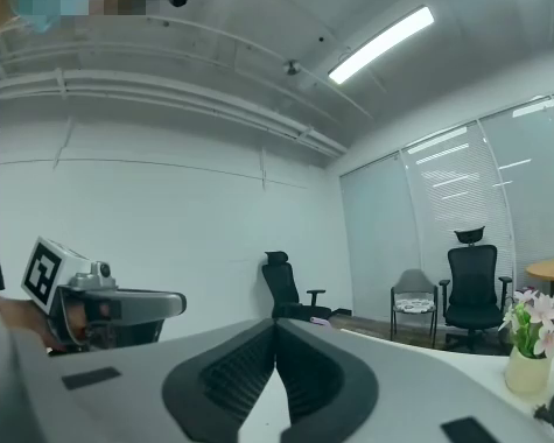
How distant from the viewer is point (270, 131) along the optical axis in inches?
88.27

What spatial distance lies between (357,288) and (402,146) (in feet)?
7.334

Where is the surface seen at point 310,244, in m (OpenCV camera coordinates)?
(0.515, 0.343, 2.625)

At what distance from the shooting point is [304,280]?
242.9 cm

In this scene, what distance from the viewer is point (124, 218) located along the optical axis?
58.51 inches

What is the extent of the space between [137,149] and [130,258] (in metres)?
1.211

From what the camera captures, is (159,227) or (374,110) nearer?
(159,227)

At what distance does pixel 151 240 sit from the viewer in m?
1.587

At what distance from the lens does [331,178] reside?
3109mm

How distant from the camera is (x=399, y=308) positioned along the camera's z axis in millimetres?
1419

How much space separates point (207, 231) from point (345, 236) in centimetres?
215.2

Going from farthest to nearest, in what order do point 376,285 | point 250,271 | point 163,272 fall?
point 376,285 > point 250,271 > point 163,272

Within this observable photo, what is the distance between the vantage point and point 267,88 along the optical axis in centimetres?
251.0

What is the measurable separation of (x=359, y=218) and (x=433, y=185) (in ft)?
3.809

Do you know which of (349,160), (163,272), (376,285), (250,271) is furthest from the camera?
(349,160)

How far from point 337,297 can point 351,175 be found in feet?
6.814

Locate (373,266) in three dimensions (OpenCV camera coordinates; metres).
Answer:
(1.442, 0.651, 2.355)

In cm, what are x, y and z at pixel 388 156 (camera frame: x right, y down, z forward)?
(161.9, -97.5, 225.9)

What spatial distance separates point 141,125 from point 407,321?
4.206 meters

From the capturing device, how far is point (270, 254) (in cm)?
199.8

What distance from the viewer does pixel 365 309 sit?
2.358m

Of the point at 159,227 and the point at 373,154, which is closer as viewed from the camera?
the point at 159,227
